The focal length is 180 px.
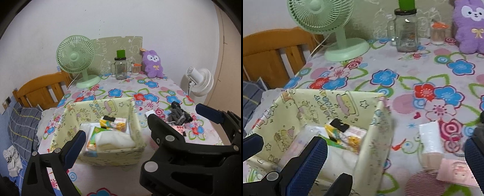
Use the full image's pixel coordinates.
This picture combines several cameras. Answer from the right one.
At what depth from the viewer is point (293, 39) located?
0.770 meters

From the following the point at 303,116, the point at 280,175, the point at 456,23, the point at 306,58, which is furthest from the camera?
the point at 306,58

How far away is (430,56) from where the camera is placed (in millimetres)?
513

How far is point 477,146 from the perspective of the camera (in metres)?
0.087

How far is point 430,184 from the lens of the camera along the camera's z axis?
226 mm

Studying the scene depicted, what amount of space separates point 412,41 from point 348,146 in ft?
1.313

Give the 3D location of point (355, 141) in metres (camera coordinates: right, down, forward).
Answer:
(-0.013, 0.063, 0.254)

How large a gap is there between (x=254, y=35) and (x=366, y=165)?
0.977 metres

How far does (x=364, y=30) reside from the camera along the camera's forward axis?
0.703 metres

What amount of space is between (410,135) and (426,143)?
0.139 ft

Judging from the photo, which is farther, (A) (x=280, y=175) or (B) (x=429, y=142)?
(B) (x=429, y=142)

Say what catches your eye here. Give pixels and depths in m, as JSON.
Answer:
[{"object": "pale yellow fabric storage box", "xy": [372, 151], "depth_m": 0.200}, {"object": "purple plush bunny", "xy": [474, 24], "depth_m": 0.450}, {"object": "white tissue pack", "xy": [430, 139], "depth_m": 0.271}, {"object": "green desk fan", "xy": [321, 11], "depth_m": 0.457}, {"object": "green cup", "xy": [406, 2], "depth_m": 0.469}, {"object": "pink packet", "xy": [457, 173], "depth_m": 0.218}]

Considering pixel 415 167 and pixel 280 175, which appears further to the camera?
pixel 415 167

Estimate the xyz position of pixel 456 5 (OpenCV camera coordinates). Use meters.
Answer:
(0.309, -0.320, 0.492)

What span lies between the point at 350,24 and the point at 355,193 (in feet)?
2.208

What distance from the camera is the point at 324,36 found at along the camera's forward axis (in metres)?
0.768

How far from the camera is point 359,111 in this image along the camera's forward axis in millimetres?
286

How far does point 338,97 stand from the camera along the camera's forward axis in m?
0.286
